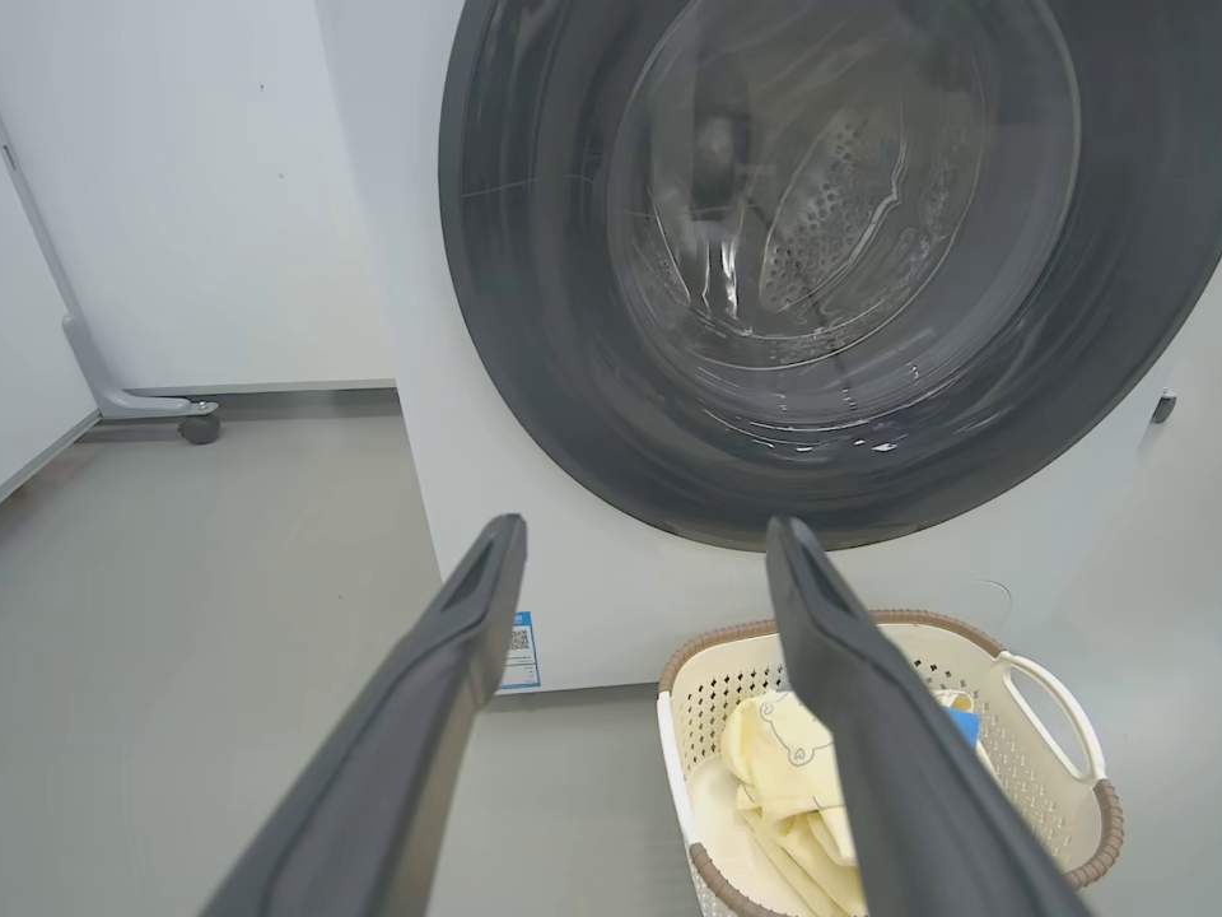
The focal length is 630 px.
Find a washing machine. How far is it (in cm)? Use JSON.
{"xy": [800, 240], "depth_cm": 44.7}
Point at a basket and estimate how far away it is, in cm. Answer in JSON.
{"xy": [726, 666], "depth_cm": 53.4}
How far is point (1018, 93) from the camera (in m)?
0.369
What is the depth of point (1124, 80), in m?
0.344
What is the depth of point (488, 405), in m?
0.433
